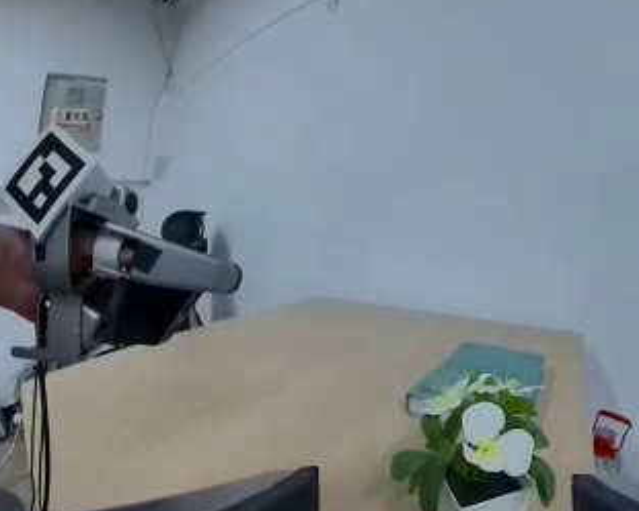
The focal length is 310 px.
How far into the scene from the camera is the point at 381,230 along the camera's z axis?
1.107 meters

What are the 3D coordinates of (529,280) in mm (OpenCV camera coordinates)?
(584, 49, 747)

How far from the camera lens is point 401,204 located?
3.431ft

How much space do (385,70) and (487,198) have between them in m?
0.612

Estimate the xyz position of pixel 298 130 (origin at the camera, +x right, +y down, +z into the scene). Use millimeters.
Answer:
(-103, -528, 1381)

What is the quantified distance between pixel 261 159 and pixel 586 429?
1.588 m

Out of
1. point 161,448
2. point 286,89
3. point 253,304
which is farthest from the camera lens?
point 253,304

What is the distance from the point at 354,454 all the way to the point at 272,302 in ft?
4.195

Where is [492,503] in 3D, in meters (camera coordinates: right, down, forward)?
(0.111, 0.178, 0.152)

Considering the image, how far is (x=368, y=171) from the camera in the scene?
3.731 ft

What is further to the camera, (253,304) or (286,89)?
(253,304)

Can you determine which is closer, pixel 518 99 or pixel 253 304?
pixel 518 99

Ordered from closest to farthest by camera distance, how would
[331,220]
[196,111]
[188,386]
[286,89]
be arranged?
[188,386] < [331,220] < [286,89] < [196,111]

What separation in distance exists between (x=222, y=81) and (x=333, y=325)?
1636 millimetres

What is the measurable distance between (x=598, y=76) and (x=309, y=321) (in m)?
1.085

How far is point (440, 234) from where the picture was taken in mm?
948

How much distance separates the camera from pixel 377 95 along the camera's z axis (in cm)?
110.9

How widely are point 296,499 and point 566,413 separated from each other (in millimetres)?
436

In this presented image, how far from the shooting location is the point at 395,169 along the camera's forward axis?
3.478 ft

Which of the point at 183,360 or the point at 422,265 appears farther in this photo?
the point at 422,265

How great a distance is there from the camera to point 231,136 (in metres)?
1.742

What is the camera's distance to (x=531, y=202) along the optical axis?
744 mm

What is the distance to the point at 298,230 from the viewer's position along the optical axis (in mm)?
1398
